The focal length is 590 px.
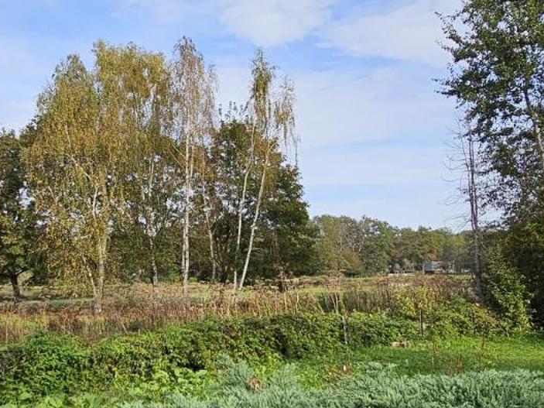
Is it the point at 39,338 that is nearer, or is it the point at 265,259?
the point at 39,338

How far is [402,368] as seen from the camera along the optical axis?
23.5ft

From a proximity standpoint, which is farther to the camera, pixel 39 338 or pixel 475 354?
pixel 475 354

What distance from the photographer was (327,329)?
9.39m

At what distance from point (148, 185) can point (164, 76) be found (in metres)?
3.10

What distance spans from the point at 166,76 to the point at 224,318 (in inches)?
361

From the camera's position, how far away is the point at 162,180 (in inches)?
686

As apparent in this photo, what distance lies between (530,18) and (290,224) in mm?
15551

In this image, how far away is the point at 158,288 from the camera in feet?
46.8

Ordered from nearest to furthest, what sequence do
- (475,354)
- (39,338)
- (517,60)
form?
(39,338) → (475,354) → (517,60)

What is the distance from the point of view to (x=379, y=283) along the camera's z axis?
1454 centimetres

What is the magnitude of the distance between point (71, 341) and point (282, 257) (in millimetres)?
20813

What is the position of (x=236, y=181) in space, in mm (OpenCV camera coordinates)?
(-1521, -750, 22003)

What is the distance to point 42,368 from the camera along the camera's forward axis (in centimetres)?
610

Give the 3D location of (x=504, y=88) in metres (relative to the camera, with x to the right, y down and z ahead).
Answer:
(4.96, -2.45, 14.29)

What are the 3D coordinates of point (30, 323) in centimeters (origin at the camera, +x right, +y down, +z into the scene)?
(-373, 183, 840)

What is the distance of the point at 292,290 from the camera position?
43.1 ft

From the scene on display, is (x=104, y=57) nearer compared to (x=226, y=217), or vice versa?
(x=104, y=57)

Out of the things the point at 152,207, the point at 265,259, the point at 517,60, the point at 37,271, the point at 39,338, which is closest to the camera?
the point at 39,338

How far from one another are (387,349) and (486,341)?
85.8 inches

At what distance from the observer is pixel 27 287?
24318 mm

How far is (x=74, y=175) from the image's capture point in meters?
15.3

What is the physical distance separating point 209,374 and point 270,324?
2178mm
